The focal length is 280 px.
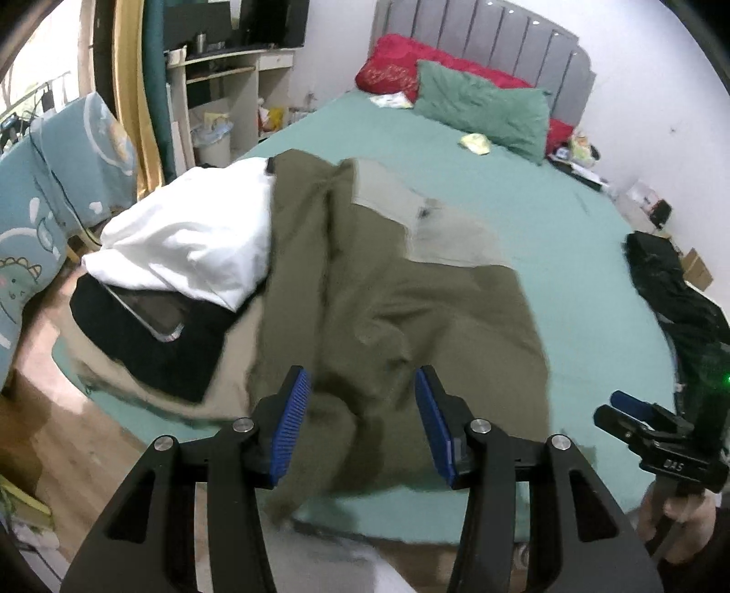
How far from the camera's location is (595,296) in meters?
0.34

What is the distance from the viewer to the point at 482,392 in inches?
6.68

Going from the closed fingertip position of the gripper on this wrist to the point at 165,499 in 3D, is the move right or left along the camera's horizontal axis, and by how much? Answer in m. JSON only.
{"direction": "left", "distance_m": 0.043}

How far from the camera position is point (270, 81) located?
1.22m

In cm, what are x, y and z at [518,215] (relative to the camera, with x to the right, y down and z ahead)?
(29.0, -15.5, 44.1)

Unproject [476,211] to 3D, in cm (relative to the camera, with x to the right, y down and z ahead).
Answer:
(18.5, -14.0, 40.4)

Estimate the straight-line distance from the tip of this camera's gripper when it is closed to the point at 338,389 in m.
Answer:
0.04

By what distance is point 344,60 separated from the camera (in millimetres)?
1359

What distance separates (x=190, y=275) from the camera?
210 mm

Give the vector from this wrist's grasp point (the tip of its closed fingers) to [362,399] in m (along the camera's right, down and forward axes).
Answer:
(0.003, 0.024, 0.031)

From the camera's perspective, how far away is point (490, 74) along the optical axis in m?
1.00

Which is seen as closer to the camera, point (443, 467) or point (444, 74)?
point (443, 467)

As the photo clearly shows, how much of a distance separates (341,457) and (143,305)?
0.21m

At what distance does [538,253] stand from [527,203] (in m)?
0.20

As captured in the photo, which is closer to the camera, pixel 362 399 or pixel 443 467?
pixel 443 467

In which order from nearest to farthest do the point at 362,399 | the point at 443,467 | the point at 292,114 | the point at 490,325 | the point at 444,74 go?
the point at 443,467 < the point at 362,399 < the point at 490,325 < the point at 444,74 < the point at 292,114

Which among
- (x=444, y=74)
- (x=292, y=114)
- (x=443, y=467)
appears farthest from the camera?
(x=292, y=114)

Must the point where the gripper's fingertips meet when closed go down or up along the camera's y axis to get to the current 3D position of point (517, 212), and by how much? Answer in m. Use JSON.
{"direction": "up", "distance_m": 0.198}

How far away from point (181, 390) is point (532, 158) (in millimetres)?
1267

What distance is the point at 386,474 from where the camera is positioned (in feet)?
0.49

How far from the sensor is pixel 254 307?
221 millimetres

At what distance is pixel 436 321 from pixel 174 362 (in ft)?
0.67

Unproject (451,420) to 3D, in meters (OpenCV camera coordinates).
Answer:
(0.027, 0.035, 0.074)

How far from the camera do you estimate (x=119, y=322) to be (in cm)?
18.7

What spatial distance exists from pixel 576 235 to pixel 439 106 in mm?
950

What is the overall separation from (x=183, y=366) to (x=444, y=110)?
1.34m

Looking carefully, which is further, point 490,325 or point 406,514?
point 490,325
